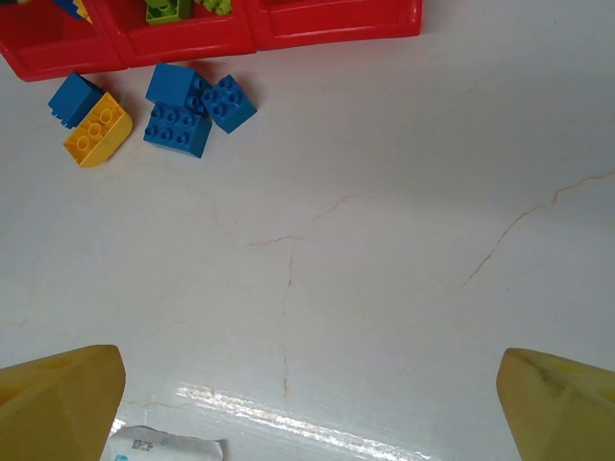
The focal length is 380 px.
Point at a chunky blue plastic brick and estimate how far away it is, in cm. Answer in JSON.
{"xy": [227, 103], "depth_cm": 29.9}
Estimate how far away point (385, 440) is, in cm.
25.5
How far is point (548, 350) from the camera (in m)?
0.237
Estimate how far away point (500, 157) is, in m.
0.259
